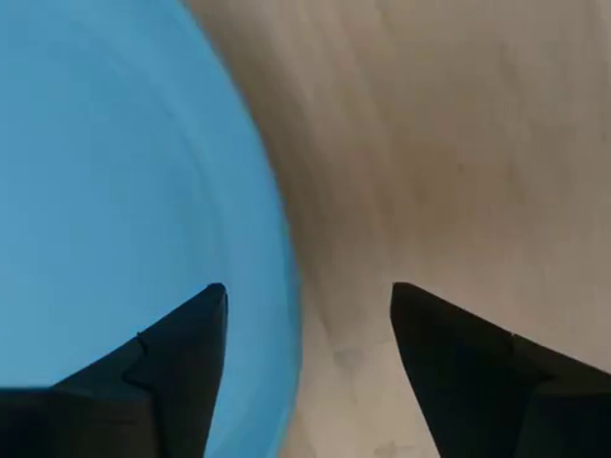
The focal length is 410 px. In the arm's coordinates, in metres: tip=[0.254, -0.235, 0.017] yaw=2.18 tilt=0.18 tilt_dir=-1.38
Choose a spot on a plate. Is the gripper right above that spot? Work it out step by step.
Plate: at (32, 191)
Spot straight below the gripper: (321, 263)
Error right in the image ≈ -0.108 m
Error up in the image ≈ 0.022 m
Image right, in the arm's axes = (cos(yaw), sin(yaw)) = (cos(2.18), sin(2.18)) = (-0.572, 0.820)
Image up, in the arm's axes = (-sin(yaw), cos(yaw)) = (-0.820, -0.572)
Move = error right × image right + error up × image up = -0.108 × (-0.572, 0.820) + 0.022 × (-0.820, -0.572) = (0.044, -0.101) m
Target = tip + move = (0.254, -0.235) + (0.044, -0.101) = (0.298, -0.336) m
Distance to move = √(0.044² + (-0.101)²) = 0.110 m
Lined up (within 0.02 m)? 0.110 ≥ 0.02, so no
